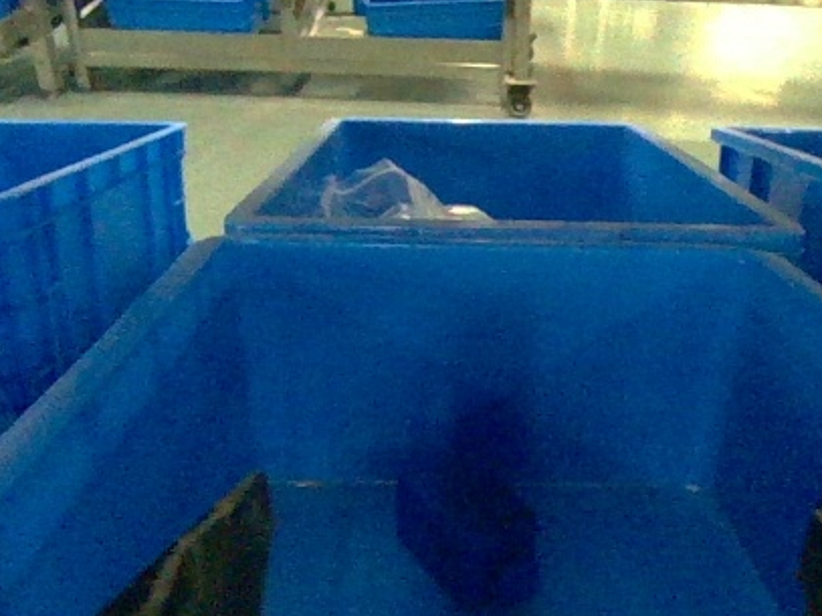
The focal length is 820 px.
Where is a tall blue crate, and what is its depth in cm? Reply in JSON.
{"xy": [651, 194], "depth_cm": 77.9}
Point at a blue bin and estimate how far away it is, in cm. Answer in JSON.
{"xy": [79, 202], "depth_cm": 64.4}
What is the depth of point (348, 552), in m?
0.446
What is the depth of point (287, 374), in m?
0.479
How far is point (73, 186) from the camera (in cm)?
63.4
